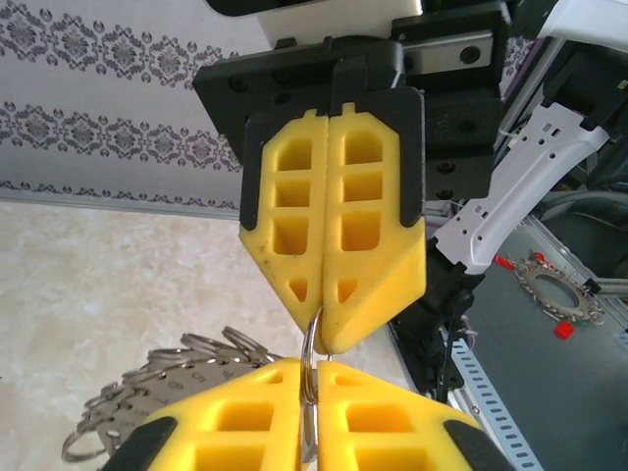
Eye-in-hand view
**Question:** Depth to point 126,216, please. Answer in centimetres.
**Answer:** About 58.4cm.

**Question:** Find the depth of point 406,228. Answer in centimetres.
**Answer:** It's about 9.6cm away.

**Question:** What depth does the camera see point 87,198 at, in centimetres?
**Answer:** Approximately 63.7cm.

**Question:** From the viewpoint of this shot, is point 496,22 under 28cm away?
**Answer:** yes

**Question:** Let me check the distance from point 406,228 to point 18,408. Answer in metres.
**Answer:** Just about 0.419m.

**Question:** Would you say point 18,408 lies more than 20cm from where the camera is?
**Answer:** yes

